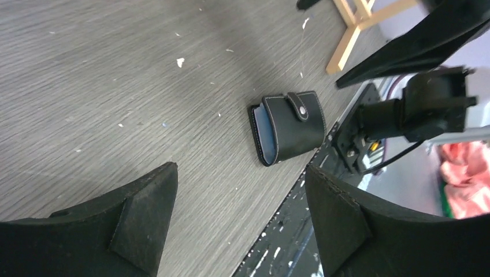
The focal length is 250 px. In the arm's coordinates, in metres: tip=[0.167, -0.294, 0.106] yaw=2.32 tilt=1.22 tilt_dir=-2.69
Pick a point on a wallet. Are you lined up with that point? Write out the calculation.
Wallet: pixel (288, 125)
Going straight down, the gripper lands at: (176, 180)
Offset right in the picture: about 0.110 m
Offset up in the picture: about 0.063 m
Picture right, in the arm's axes = (cos(yaw), sin(yaw)) = (cos(2.32), sin(2.32)) = (-0.681, 0.732)
Picture up, in the arm's axes = (-sin(yaw), cos(yaw)) = (-0.732, -0.681)
Move = offset right * picture right + offset up * picture up = 0.110 * (-0.681, 0.732) + 0.063 * (-0.732, -0.681) = (-0.121, 0.038) m
Goal = tip + move = (0.167, -0.294) + (-0.121, 0.038) = (0.046, -0.256) m
Distance to move = sqrt((-0.121)^2 + 0.038^2) = 0.127 m
Lined up (within 0.02 m)? 0.127 >= 0.02, so no
